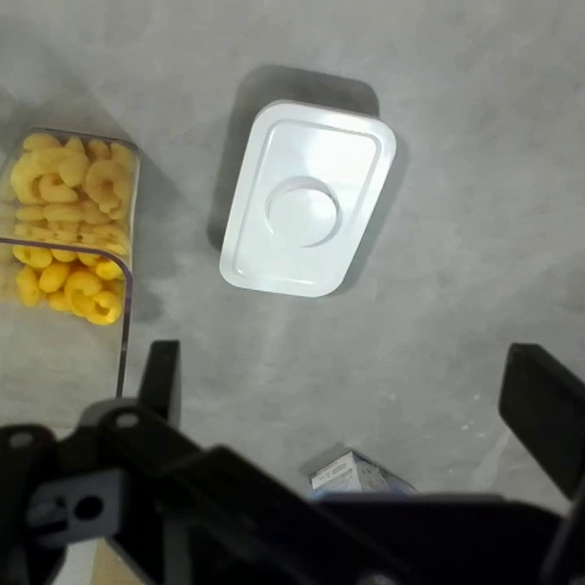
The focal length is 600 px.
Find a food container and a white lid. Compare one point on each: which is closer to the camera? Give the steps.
Food container: pixel (37, 266), depth ≈ 47.5 cm
White lid: pixel (319, 149), depth ≈ 43.1 cm
Comparison: 43.1 < 47.5
Closer to the camera: white lid
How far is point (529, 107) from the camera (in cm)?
44.1
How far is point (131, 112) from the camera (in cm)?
43.8
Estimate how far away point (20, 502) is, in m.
0.09
